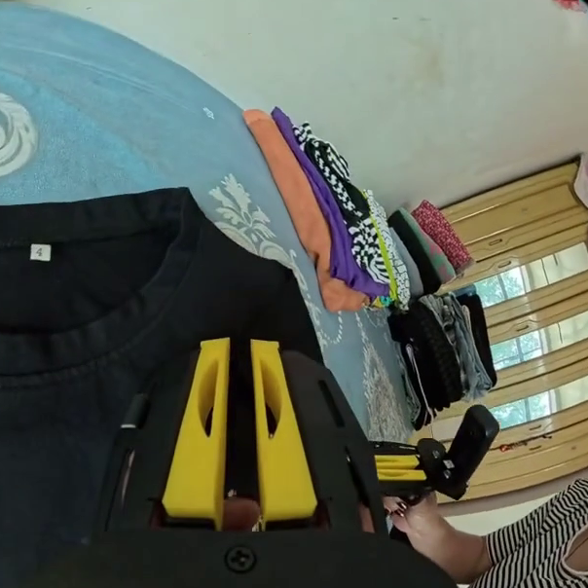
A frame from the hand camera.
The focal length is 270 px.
distance from camera to point (186, 311):
20 cm
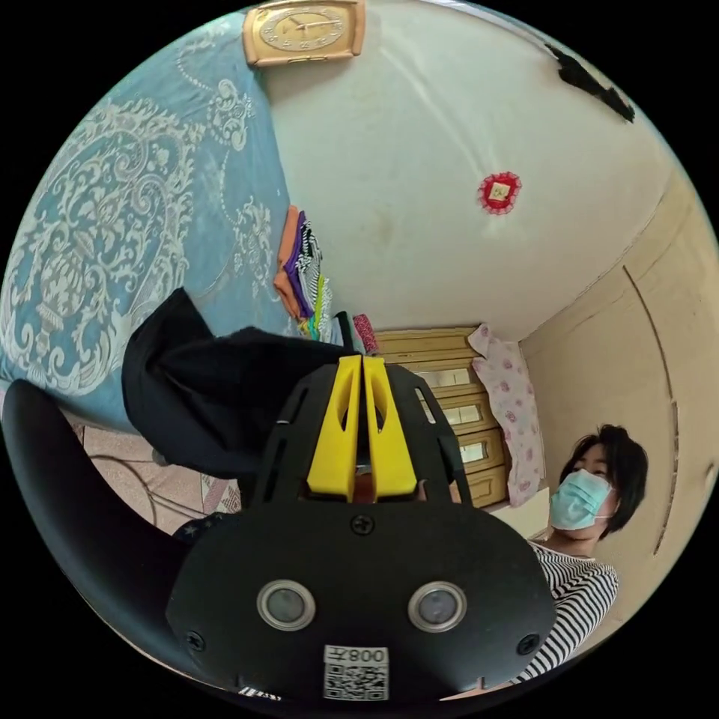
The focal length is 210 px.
distance from camera to point (529, 295):
171 cm
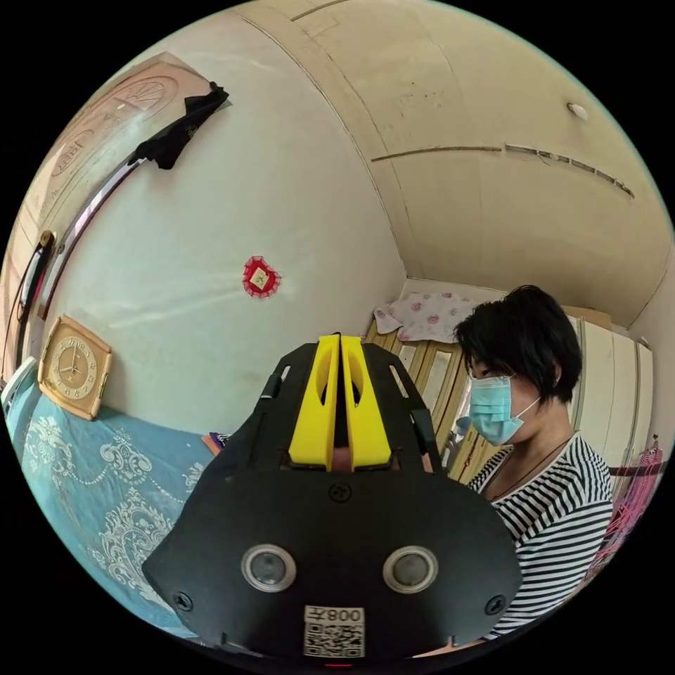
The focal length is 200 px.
distance from camera to point (255, 301):
122 cm
